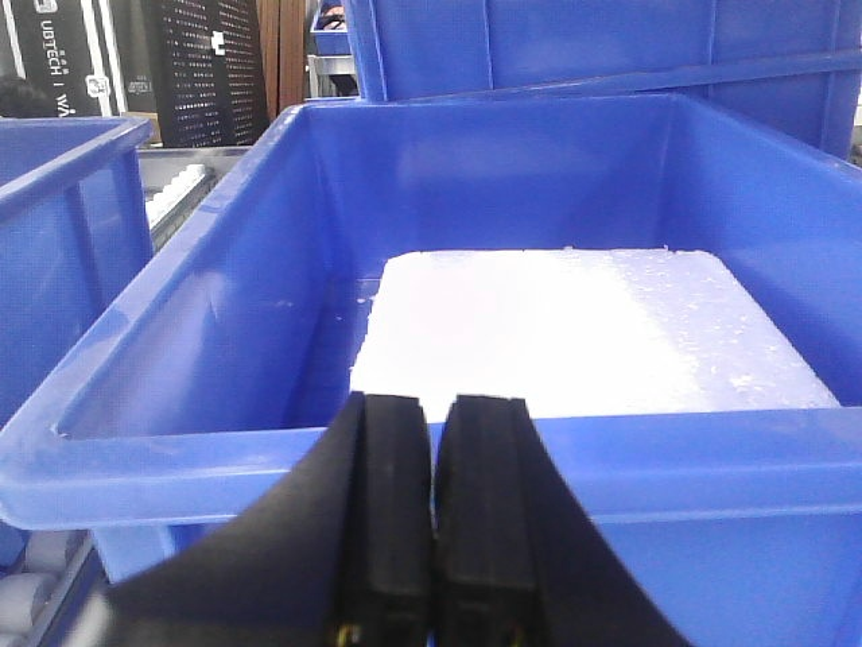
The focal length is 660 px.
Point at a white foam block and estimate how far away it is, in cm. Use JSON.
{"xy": [573, 330], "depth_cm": 38.9}
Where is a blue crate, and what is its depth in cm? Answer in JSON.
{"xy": [202, 384], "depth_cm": 27.5}
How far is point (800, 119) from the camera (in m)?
0.592
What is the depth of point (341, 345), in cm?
51.7
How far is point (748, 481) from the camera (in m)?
0.150
